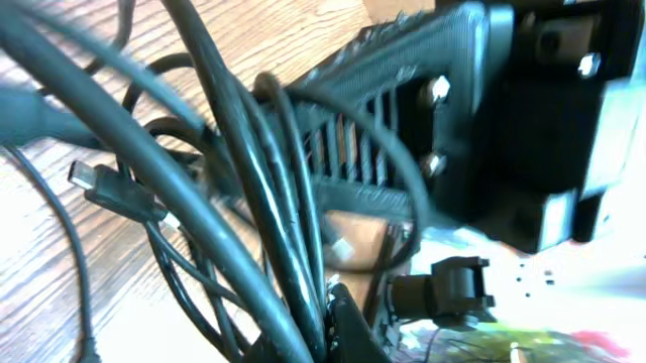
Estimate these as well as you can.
the point at (481, 118) vs the point at (121, 264) closest = The point at (481, 118)
measured depth of the point at (275, 235) = 2.5in
straight-line distance the point at (530, 306) to the point at (121, 264) = 15.9in
the point at (233, 61) distance from lens = 14.8in
